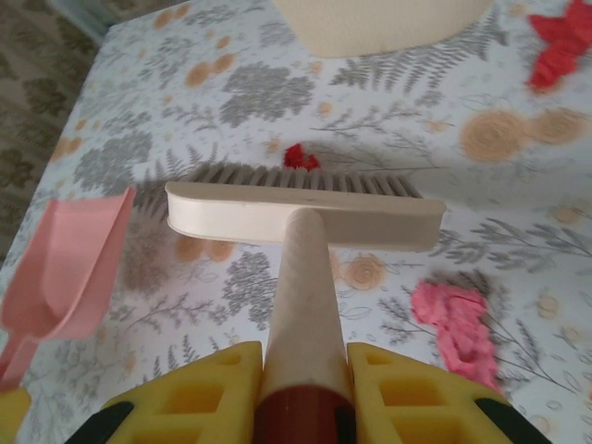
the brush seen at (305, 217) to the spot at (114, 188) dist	15.2 in
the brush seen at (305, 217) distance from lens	6.8 in
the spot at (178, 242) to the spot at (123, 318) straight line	3.9 in
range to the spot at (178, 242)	15.1 in
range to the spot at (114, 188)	18.5 in
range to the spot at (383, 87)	13.2 in
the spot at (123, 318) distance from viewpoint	15.0 in
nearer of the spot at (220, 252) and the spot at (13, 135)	The spot at (220, 252)
